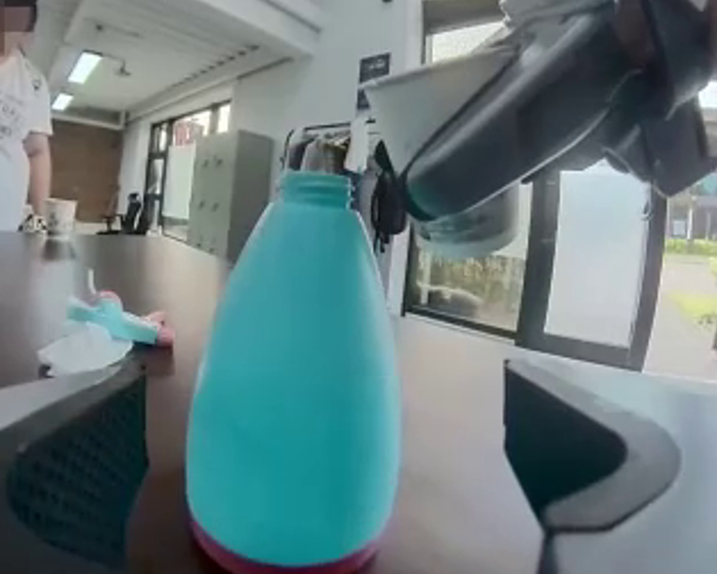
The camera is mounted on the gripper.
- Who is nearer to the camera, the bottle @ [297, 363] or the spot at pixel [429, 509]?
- The bottle @ [297, 363].
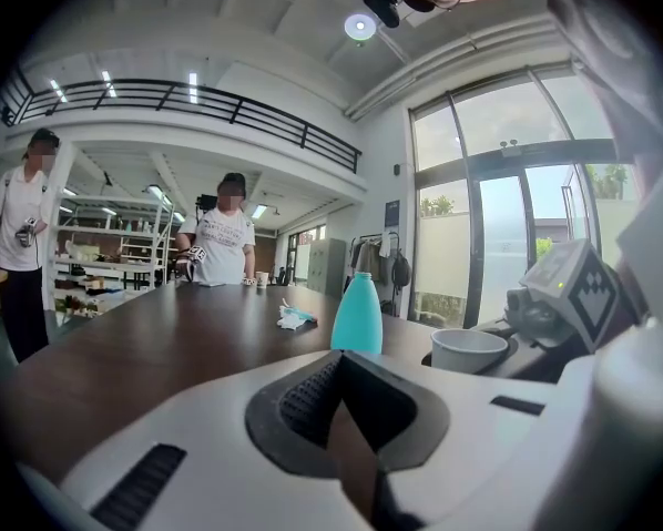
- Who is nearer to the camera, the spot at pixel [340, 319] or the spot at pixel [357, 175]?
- The spot at pixel [340, 319].
